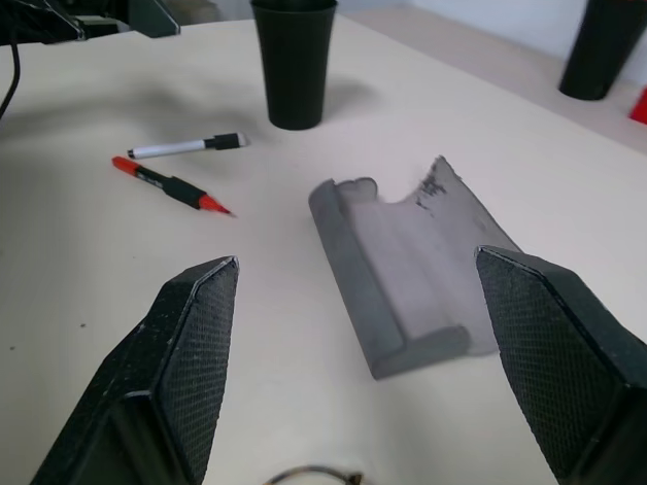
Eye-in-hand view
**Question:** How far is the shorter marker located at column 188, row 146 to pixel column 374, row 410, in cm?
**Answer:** 29.9

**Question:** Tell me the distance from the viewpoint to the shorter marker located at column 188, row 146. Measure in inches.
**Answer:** 15.3

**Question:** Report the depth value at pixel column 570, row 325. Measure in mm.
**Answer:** 66

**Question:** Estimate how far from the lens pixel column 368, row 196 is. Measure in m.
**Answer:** 0.328

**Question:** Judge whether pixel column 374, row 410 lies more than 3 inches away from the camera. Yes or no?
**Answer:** yes

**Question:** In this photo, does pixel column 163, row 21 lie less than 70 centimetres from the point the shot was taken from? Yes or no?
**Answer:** yes

